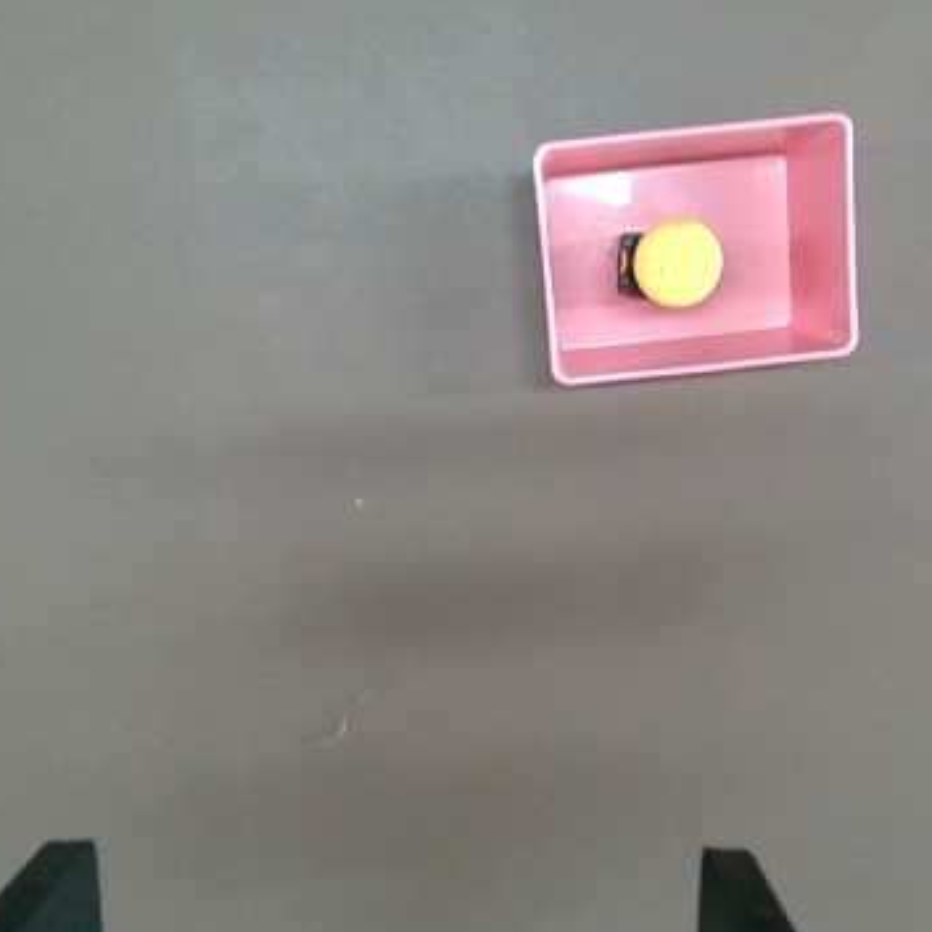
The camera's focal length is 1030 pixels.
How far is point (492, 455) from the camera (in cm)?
55.4
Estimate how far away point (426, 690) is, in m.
0.58
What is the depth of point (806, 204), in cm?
51.0
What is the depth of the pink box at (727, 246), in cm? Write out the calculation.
Actual span ≈ 15.2 cm
Opposite edges: (545, 265), (855, 234)
Span in pixels = √((855 - 545)² + (265 - 234)²) = 312 px
Depth = focal length · actual span / span in pixels = 1030 · 15.2 / 312 = 50.2 cm
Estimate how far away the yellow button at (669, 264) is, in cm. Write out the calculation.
Actual span ≈ 3.9 cm
Opposite edges: (634, 264), (722, 264)
Span in pixels = 722 - 634 = 88 px
Depth = focal length · actual span / span in pixels = 1030 · 3.9 / 88 = 45.6 cm
